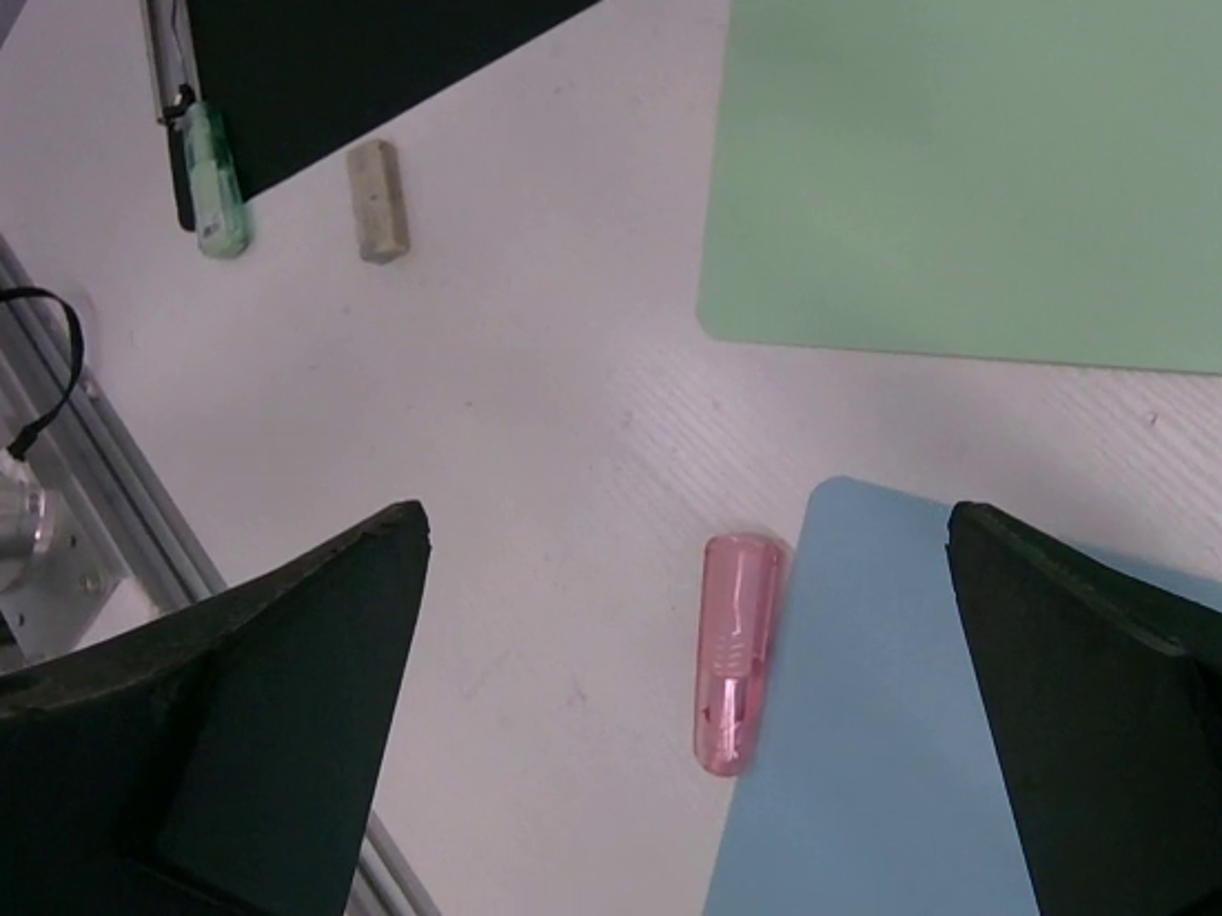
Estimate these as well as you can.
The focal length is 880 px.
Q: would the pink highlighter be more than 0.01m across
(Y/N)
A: Y
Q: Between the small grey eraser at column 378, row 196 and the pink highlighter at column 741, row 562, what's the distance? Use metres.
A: 0.234m
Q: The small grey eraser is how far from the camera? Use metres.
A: 0.391m
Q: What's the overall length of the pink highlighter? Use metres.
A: 0.086m
